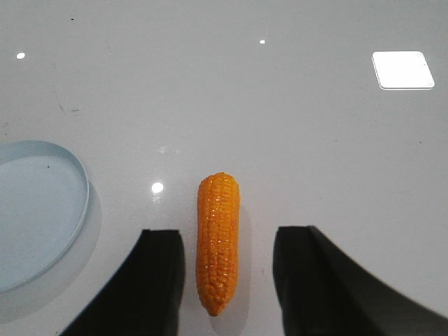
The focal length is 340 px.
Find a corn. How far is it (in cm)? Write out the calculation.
Pixel: (218, 194)
Opposite edges: (216, 315), (219, 173)
Span in pixels = √((219 − 216)² + (315 − 173)²) = 142 px
Physical span ≈ 13.5 cm
Depth = focal length × physical span ÷ span in pixels = 340 × 13.5 ÷ 142 = 32.3 cm
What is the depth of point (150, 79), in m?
0.509
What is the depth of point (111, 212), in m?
0.388
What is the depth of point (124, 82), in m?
0.506
